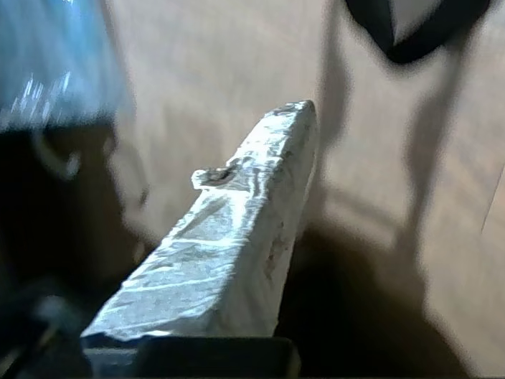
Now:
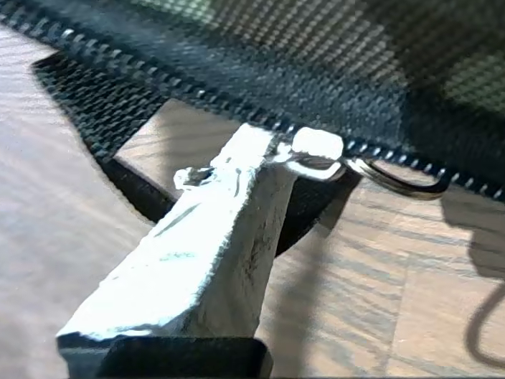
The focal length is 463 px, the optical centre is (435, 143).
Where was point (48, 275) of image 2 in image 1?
[236, 85]
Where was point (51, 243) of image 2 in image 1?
[238, 59]
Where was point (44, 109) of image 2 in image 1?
out of view
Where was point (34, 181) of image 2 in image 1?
[225, 7]
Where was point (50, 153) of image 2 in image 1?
out of view
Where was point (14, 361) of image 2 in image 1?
[214, 149]
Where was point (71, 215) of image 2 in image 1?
[254, 37]
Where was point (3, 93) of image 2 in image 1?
out of view
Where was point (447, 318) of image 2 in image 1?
out of view
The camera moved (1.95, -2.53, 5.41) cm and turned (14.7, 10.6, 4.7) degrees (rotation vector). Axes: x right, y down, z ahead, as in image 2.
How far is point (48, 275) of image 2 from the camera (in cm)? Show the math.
In image 1: (236, 85)
Lens distortion: too large to triangulate
Estimated depth ≈ 32.2 cm
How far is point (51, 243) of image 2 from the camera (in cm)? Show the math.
In image 1: (238, 59)
Lens distortion: too large to triangulate
Estimated depth ≈ 31.6 cm
